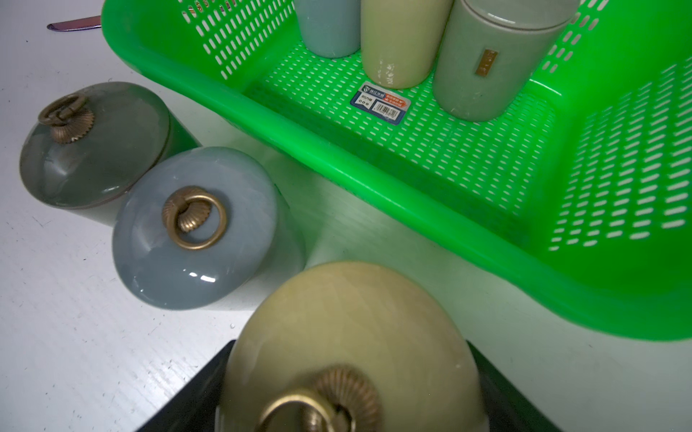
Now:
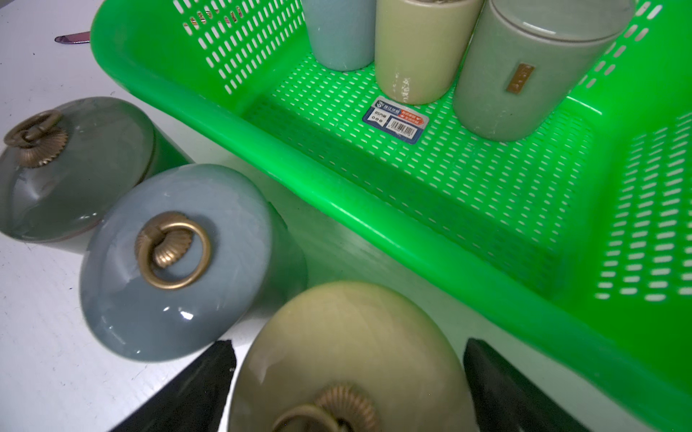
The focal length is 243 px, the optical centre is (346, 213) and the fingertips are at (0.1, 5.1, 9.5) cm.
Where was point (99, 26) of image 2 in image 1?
[107, 13]
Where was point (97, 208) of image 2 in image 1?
[119, 182]
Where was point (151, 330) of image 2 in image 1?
[175, 286]
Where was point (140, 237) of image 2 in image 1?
[167, 205]
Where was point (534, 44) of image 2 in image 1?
[497, 32]
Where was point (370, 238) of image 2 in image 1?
[366, 198]
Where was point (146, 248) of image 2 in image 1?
[173, 214]
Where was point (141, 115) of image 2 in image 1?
[155, 97]
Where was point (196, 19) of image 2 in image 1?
[194, 8]
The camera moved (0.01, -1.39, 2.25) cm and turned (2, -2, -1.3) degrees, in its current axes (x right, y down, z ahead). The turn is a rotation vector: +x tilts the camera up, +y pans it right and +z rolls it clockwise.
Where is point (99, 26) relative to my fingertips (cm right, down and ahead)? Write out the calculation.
Same point in image 1: (107, 13)
Lens distortion: small
Without the rotation = (107, 13) rotated by (-2, 2, 1.3) degrees = (133, 28)
Shift in x = 133 − 99 = 34 px
Pixels from centre = 133 − 346 = -213 px
Depth = (focal length × move right − pixels from centre × move ahead) / shift = (243 × 0.01 − (-213) × 2.25) / 34 = (2.43 − (-479.25)) / 34 = 481.68 / 34 = 14.2 cm
Right of the camera ≈ -14.5 cm
Down from the camera ≈ -10.3 cm
From the fingertips = (right, down, depth) − fingertips = (-14.5, -10.3, 14.2) − (0.1, 5.1, 9.5) = (-14.6, -15.4, 4.7) cm
If I closed now, would that point be between the fingertips? no
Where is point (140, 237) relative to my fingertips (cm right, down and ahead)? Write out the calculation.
Same point in image 1: (167, 205)
Lens distortion: small
Without the rotation = (167, 205) rotated by (-2, 2, 1.3) degrees = (180, 210)
Shift in x = 180 − 140 = 40 px
Pixels from centre = 180 − 346 = -166 px
Depth = (focal length × move right − pixels from centre × move ahead) / shift = (243 × 0.01 − (-166) × 2.25) / 40 = (2.43 − (-373.5)) / 40 = 375.93 / 40 = 9.4 cm
Right of the camera = (x − centre x) × depth / focal length = (140 − 346) × 9.4 / 243 = -8.0 cm
Down from the camera = (y − centre y) × depth / focal length = (237 − 213) × 9.4 / 243 = 0.9 cm
From the fingertips = (right, down, depth) − fingertips = (-8.0, 0.9, 9.4) − (0.1, 5.1, 9.5) = (-8.1, -4.2, -0.1) cm
If I closed now, would that point be between the fingertips? no
